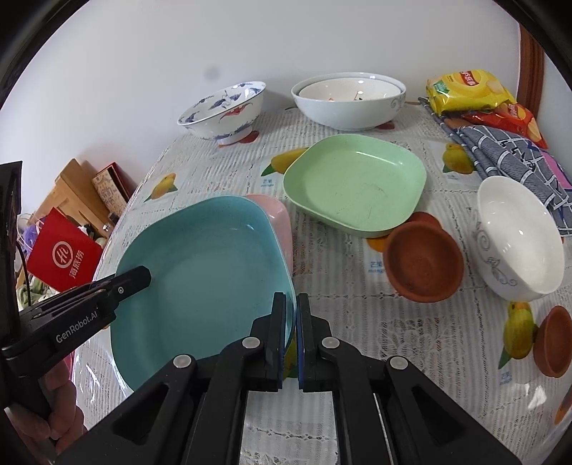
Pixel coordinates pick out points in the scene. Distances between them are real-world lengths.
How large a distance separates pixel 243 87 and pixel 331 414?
541 millimetres

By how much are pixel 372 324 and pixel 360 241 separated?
0.080 m

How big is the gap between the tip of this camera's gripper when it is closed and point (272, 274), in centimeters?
2.6

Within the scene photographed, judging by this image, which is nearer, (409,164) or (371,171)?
(409,164)

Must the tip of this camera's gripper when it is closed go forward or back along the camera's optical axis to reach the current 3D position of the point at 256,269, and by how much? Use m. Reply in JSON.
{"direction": "forward", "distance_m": 0.024}

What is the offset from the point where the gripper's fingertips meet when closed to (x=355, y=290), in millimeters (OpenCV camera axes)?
(54, 3, 49)

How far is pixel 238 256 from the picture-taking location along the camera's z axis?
162 millimetres

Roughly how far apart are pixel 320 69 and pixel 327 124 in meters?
0.188

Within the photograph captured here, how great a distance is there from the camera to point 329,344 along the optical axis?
73 mm

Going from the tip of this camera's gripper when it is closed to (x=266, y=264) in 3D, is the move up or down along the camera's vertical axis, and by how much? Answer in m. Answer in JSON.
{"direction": "up", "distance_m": 0.022}

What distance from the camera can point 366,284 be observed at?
180 mm

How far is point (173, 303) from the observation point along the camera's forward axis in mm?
155

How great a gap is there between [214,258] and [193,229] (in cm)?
3.4

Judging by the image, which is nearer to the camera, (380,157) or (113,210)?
(380,157)

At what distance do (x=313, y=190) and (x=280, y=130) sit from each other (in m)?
0.185

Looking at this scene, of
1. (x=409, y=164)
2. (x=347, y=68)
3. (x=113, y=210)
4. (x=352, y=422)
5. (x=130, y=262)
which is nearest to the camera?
(x=352, y=422)

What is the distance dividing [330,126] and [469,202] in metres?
0.232

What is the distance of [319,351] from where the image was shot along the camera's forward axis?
7.2 centimetres

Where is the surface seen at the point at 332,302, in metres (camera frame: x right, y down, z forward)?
(0.035, 0.049, 0.178)

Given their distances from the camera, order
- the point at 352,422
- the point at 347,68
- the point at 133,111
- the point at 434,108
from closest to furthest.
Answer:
1. the point at 352,422
2. the point at 434,108
3. the point at 347,68
4. the point at 133,111

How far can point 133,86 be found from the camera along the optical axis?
1.168ft

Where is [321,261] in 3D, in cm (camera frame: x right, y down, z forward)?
(2.8, 1.6, 20.2)

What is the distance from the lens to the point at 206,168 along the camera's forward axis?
342 millimetres

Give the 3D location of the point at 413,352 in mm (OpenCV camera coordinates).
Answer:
(96, 85, 137)

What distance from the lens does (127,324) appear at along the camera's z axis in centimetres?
12.8

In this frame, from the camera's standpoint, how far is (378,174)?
0.245 meters
